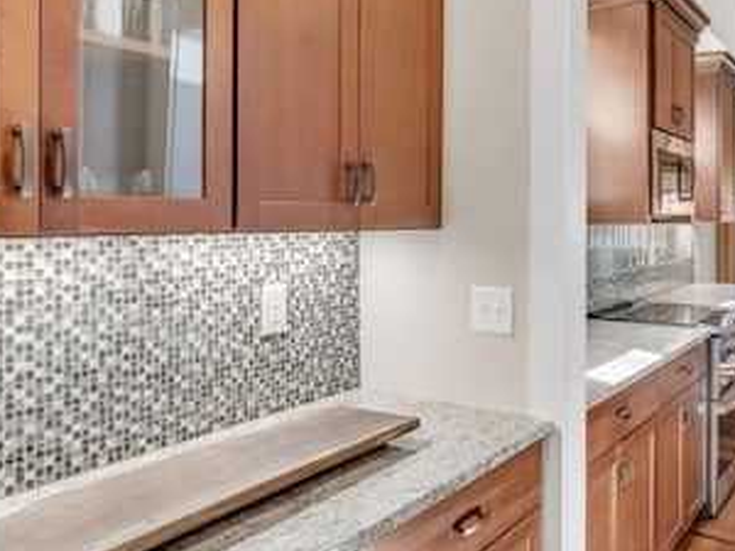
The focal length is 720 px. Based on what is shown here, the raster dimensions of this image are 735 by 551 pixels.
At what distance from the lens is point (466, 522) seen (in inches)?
59.4

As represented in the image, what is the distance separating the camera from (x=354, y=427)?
164cm

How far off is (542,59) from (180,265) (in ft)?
3.20

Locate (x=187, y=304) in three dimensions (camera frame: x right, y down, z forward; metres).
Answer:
(-0.39, 0.06, 1.75)

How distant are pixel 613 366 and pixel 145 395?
1465 mm

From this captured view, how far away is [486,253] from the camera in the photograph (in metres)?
1.85

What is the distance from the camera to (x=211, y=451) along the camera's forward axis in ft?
5.18

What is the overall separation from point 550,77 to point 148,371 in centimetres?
113

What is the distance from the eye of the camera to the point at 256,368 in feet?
6.22

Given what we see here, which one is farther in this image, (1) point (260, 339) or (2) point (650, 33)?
(2) point (650, 33)

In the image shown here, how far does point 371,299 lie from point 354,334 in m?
0.11

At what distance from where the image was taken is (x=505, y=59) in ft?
5.81

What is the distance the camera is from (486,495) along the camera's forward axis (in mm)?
1577

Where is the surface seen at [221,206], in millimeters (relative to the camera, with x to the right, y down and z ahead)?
(-259, -134, 1423)

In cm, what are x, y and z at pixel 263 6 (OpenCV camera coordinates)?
(-20, -54, 145)

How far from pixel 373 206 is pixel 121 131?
0.60 meters

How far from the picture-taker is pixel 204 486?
1.37m

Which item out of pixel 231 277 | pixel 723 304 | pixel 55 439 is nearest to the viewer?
pixel 55 439

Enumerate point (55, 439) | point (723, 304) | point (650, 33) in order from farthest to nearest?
point (723, 304), point (650, 33), point (55, 439)

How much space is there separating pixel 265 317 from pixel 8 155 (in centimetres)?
85

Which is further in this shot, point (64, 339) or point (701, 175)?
point (701, 175)

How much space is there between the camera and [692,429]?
2.95 metres

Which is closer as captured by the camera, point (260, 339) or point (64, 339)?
point (64, 339)
